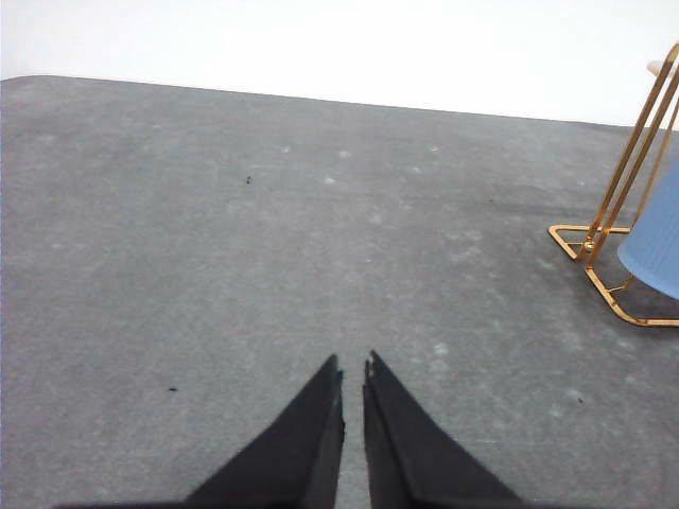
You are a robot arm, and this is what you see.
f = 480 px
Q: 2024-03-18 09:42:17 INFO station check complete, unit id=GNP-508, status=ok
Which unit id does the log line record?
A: The log line records the unit id GNP-508.
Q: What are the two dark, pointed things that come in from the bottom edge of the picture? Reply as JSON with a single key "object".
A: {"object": "gripper fingers"}
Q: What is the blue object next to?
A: The blue object is next to a gold-coloured wire frame.
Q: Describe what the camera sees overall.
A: The view shows a mostly bare, dark grey surface with a few small specks on it and a plain white background behind. At the right edge, partly cut off, there is a gold-coloured wire frame with a smooth blue object. Two dark, pointed gripper fingers reach in from the bottom of the picture.
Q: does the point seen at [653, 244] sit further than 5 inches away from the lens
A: yes
